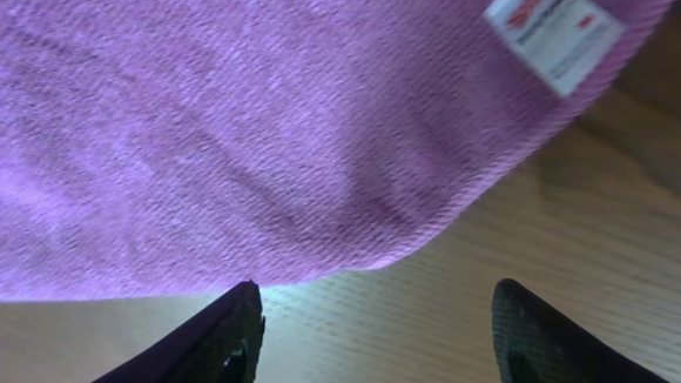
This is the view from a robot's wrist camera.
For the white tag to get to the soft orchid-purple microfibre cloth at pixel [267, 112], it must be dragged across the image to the left.
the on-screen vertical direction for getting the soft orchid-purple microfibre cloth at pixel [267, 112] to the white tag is up
